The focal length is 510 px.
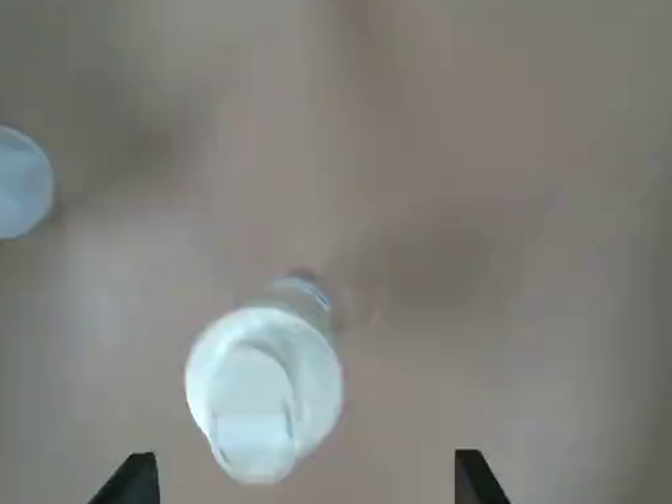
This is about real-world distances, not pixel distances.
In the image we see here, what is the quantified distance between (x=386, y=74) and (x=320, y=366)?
0.860ft

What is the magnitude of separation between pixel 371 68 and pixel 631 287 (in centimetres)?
28.2

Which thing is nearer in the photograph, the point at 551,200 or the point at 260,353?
the point at 260,353

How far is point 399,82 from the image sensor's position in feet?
1.343

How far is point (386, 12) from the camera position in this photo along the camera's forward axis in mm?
408

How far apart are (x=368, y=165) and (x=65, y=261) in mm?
258

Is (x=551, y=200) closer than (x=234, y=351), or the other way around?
(x=234, y=351)

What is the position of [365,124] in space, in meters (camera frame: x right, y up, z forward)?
(0.024, 0.102, 0.410)

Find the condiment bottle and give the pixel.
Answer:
[265, 385]

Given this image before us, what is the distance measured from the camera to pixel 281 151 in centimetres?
40.9

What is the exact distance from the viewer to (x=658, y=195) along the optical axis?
1.366 feet

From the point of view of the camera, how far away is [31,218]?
39.8 cm

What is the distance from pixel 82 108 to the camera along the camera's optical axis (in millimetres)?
405

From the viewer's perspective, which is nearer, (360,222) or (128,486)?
(128,486)

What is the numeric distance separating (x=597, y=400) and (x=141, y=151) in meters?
0.433

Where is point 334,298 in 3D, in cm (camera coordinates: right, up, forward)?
(-0.1, -3.8, 41.3)

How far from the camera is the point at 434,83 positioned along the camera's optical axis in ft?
1.345

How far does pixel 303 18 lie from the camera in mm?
406
